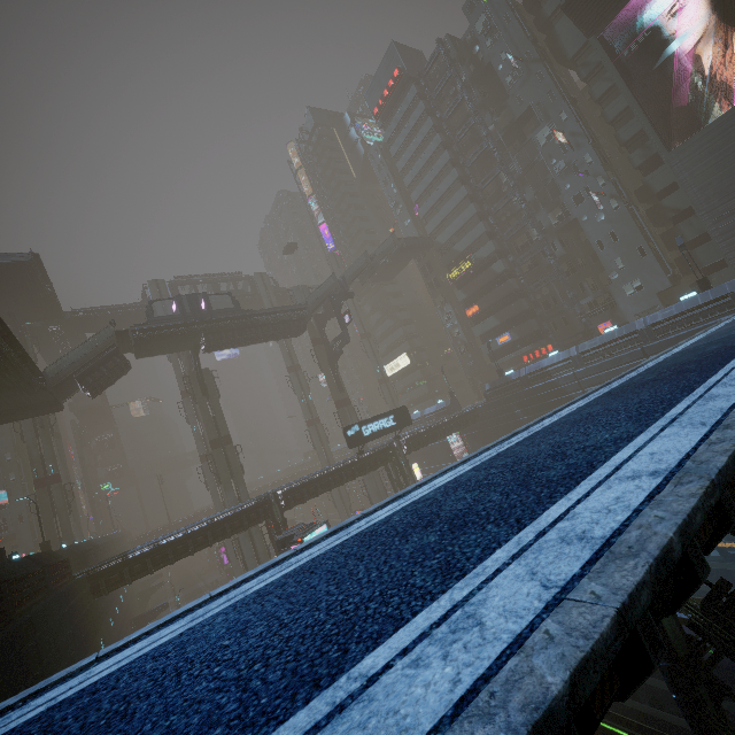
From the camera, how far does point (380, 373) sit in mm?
66000

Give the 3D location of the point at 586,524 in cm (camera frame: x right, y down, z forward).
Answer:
(162, 116, 272)

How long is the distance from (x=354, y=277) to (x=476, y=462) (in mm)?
44850

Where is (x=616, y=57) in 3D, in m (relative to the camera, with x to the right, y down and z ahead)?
(31.84, -39.64, 47.06)

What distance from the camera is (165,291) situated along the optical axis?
174 feet

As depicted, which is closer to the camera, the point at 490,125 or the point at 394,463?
the point at 394,463

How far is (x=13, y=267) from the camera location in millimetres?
35812

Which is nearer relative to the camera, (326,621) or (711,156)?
(326,621)

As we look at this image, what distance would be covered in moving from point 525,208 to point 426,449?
35.0 m

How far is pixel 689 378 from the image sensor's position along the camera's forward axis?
688 cm

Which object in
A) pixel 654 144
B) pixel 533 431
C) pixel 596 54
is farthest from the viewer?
pixel 596 54

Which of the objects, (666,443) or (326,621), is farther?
(666,443)

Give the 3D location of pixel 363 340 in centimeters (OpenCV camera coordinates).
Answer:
(-73, -491, 6688)

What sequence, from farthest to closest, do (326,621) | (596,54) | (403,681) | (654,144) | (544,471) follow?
(596,54)
(654,144)
(544,471)
(326,621)
(403,681)

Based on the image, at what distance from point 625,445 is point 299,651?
13.3 ft

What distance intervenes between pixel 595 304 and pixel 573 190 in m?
13.7

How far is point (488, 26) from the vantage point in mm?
46531

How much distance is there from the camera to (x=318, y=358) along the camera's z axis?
161ft

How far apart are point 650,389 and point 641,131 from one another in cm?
4607

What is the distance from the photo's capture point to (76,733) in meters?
2.64

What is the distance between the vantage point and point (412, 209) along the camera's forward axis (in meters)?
63.5

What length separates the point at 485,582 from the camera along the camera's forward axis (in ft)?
8.08

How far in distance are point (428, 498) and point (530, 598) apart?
347cm
